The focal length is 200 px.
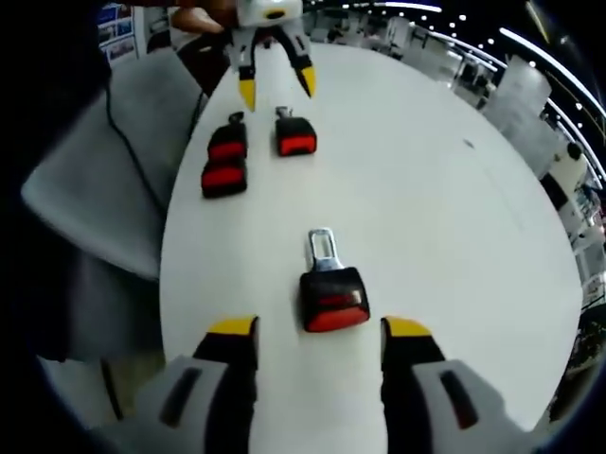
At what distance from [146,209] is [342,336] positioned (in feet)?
0.824

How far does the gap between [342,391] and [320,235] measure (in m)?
0.145

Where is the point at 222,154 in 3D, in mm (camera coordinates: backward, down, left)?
(-215, -94, 106)

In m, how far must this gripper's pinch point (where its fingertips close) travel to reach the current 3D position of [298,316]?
0.034

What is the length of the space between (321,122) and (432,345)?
335mm

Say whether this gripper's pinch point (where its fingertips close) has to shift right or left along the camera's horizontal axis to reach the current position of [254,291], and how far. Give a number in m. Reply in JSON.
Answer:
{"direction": "left", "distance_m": 0.052}

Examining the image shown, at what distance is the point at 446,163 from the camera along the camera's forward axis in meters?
0.287

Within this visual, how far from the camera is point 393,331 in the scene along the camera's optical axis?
8.2 centimetres

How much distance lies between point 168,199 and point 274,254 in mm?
179

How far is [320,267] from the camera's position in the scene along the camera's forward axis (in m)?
0.162

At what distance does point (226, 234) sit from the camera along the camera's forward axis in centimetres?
18.8

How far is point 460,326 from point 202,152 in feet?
1.318

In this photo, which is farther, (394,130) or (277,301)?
(394,130)

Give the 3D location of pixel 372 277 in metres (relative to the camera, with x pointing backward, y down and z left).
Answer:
(-0.177, 0.042, -0.059)

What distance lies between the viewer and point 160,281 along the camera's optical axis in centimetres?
15.6

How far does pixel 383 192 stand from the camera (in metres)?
0.231

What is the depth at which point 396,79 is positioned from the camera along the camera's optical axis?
0.566m

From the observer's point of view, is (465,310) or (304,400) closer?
(304,400)

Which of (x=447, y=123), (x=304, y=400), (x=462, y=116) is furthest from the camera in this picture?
(x=462, y=116)

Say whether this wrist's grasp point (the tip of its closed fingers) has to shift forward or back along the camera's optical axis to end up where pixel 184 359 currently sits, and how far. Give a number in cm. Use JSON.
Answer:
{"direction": "back", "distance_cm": 6.9}

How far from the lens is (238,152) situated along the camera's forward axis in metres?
0.220

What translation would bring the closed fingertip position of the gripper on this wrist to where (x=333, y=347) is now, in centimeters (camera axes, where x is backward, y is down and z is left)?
(-1.9, 3.3, -1.6)

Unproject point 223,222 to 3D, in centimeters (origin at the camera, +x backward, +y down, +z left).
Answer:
(-19.4, -1.0, 8.8)

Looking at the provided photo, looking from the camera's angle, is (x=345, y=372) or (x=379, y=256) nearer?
(x=345, y=372)

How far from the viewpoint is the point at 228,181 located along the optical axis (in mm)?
196

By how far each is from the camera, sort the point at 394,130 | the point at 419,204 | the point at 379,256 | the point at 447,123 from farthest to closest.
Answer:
the point at 447,123 → the point at 394,130 → the point at 419,204 → the point at 379,256

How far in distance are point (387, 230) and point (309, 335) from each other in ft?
0.436
